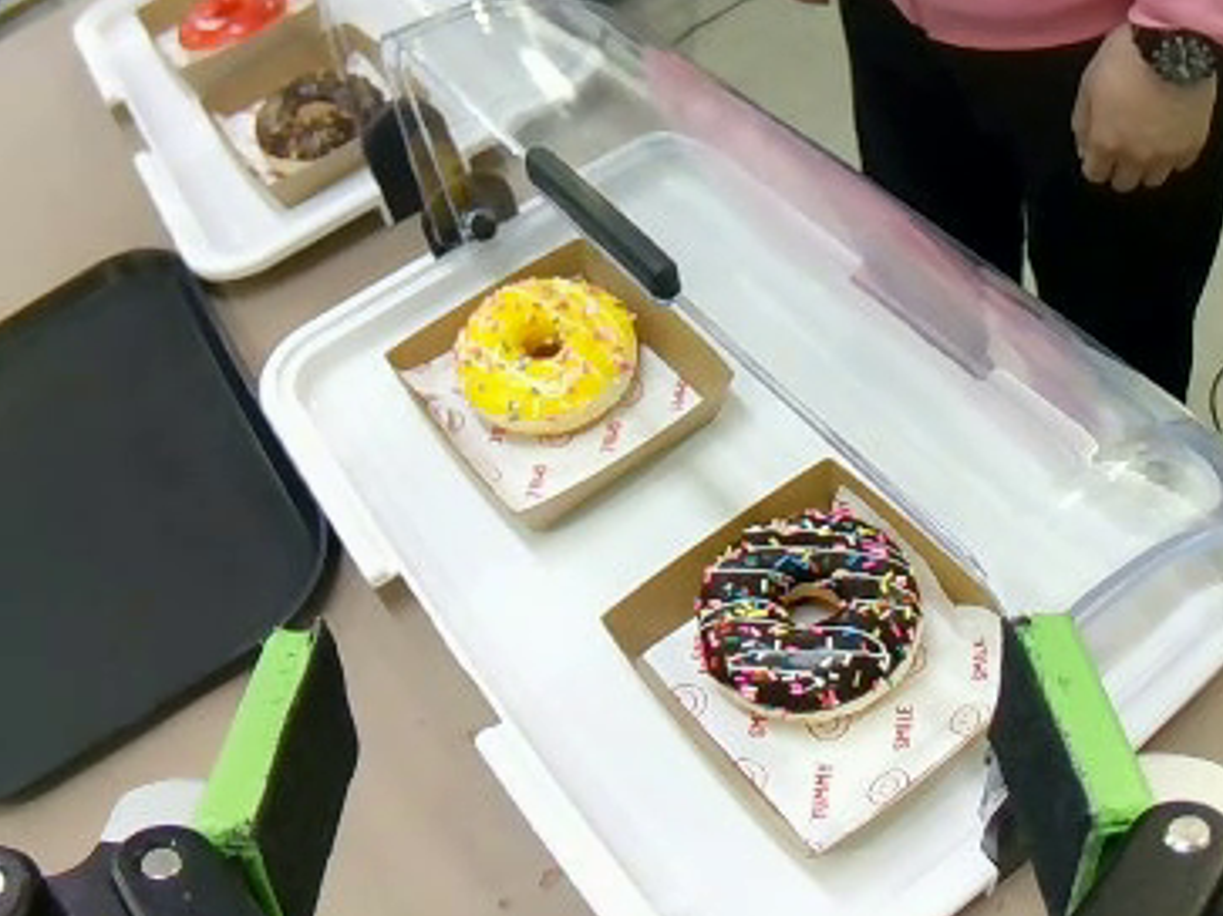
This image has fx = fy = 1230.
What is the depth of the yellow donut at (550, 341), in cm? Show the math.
Physical size ≈ 9.1 cm
Edges: (456, 356), (635, 356)
Size in the image = 635 − 456 = 179 px
Distance = focal length × physical size ÷ size in the image = 1230 × 9.1 ÷ 179 = 62.5 cm
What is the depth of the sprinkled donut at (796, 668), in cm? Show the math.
Physical size ≈ 9.4 cm
Edges: (700, 649), (917, 587)
Size in the image = √((917 − 700)² + (649 − 587)²) = 226 px
Distance = focal length × physical size ÷ size in the image = 1230 × 9.4 ÷ 226 = 51.2 cm
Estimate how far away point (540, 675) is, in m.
0.537
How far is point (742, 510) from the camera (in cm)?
57.8
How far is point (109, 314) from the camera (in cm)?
78.1
